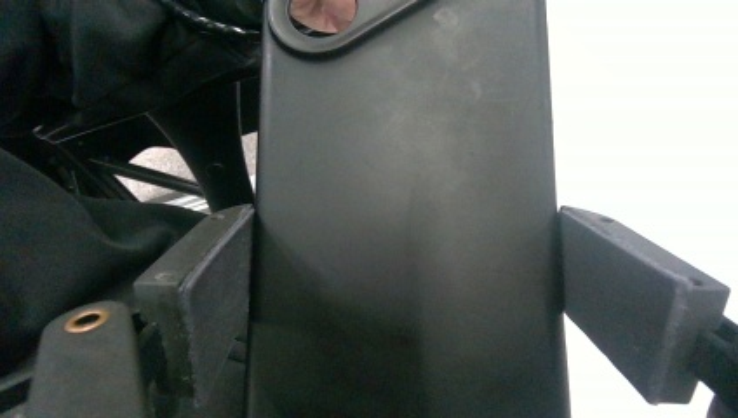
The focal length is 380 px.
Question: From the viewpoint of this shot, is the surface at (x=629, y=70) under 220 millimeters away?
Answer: no

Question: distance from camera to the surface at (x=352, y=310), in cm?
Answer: 8.1 centimeters

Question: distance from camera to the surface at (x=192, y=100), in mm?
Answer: 417 millimeters

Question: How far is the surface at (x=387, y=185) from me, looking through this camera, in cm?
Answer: 8.2 centimeters

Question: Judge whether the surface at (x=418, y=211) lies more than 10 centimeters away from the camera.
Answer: no

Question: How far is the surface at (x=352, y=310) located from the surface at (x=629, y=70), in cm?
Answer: 39.7 centimeters

